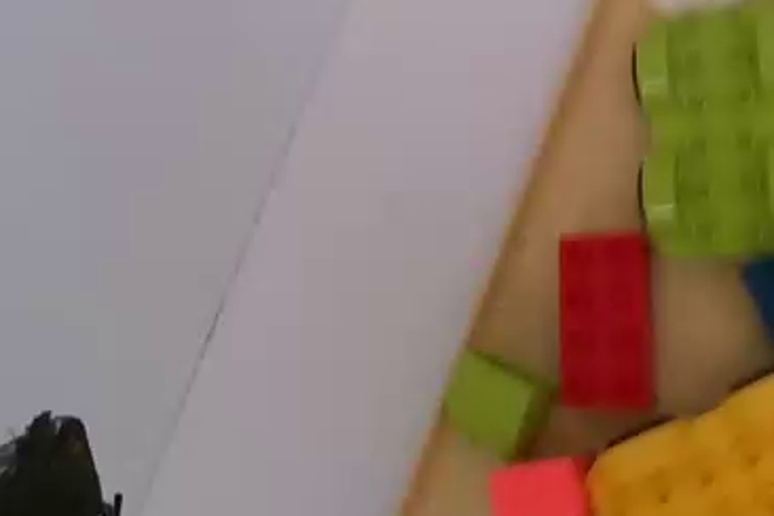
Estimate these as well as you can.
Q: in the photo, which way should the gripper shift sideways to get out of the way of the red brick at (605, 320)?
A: left
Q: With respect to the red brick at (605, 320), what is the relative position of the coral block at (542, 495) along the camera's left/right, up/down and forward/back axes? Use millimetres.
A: left 21 / down 47 / back 21
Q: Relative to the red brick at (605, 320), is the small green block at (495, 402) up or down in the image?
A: down
